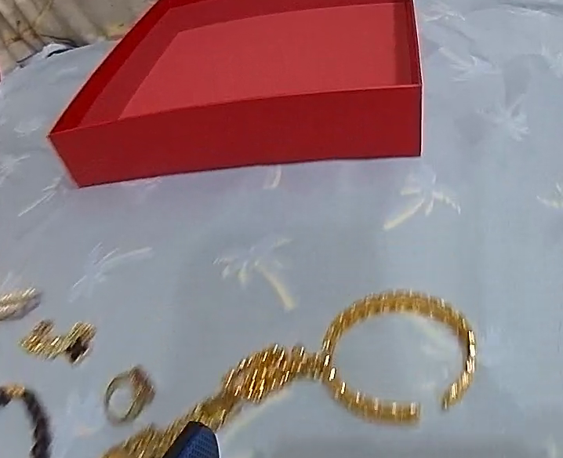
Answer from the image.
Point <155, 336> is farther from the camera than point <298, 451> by 5.4 centimetres.
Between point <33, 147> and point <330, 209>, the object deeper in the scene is point <33, 147>.
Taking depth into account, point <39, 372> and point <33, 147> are 27.6 centimetres apart.
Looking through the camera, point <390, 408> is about 16.1 centimetres away.
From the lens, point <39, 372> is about 20.8 centimetres away.
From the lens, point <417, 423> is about 15.5 centimetres away.
